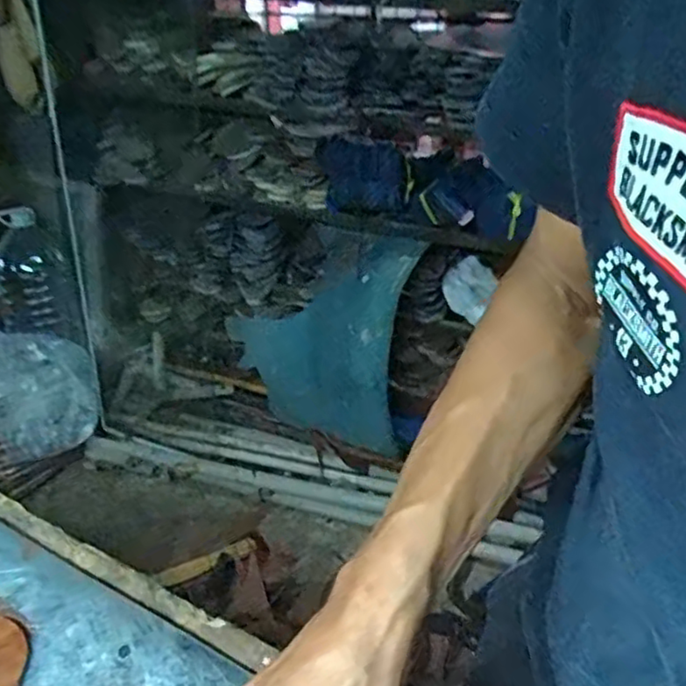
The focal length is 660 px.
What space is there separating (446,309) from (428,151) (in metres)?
0.381

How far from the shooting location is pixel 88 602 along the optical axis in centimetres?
44.4

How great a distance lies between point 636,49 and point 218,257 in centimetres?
105.1

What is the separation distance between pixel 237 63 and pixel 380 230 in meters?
0.468

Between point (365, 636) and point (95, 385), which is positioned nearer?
point (365, 636)

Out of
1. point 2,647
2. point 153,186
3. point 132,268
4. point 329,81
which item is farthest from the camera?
point 132,268

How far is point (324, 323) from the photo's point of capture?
160.9cm

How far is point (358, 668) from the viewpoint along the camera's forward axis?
0.297 m

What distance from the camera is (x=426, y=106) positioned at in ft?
4.450

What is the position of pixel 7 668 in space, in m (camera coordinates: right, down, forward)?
(-0.208, 0.201, 0.405)

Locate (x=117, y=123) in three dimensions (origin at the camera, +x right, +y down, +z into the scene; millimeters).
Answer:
(-533, -519, 1548)

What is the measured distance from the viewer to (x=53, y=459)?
1.683 meters

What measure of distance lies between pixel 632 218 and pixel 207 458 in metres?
1.631

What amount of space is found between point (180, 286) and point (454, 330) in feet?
2.458

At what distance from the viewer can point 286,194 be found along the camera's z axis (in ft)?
5.100

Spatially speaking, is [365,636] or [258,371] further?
[258,371]

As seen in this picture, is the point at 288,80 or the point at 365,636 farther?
the point at 288,80

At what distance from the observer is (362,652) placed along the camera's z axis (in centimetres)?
30.1

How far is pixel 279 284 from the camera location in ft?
5.574

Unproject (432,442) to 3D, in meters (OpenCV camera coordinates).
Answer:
(0.048, 0.054, 0.356)

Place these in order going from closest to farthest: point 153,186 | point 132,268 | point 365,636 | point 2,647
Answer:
point 365,636 → point 2,647 → point 153,186 → point 132,268

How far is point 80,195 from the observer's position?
5.467ft

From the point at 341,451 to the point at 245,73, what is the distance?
3.026 feet
